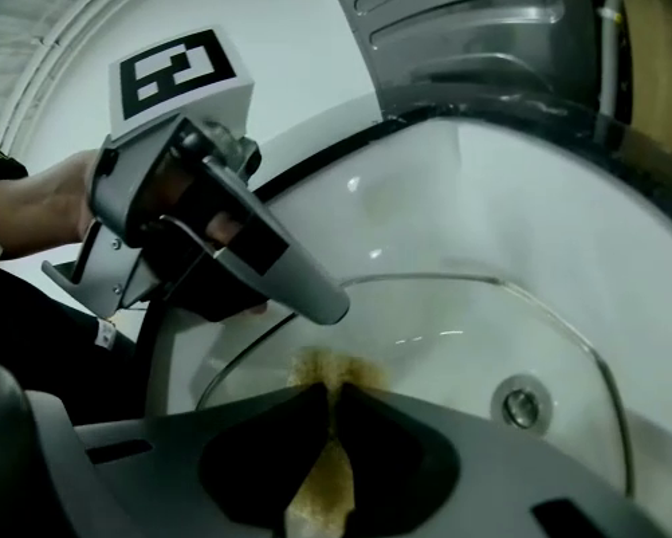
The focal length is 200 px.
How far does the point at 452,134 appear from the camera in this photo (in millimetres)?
172

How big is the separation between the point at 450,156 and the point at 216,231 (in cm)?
22.2

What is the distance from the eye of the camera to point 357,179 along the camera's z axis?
18.1 cm

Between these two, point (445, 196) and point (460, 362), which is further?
point (445, 196)

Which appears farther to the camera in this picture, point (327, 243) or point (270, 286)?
point (327, 243)

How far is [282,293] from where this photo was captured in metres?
0.09

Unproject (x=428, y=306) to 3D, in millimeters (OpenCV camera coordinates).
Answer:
(88, 34, 180)

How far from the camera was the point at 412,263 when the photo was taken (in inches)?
7.71

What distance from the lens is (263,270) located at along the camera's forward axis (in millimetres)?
84

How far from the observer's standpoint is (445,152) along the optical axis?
0.593 feet

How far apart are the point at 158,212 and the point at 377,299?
17.2cm

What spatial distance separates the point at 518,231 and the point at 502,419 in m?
0.17

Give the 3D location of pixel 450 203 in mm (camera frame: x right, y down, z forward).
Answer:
(121, -72, 198)

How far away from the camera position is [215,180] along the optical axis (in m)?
0.07

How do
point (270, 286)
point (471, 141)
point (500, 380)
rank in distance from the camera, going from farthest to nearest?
point (471, 141) → point (500, 380) → point (270, 286)

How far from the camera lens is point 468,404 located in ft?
0.43

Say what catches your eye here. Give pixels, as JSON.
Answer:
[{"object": "scourer", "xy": [317, 494]}]

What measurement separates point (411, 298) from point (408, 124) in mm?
165
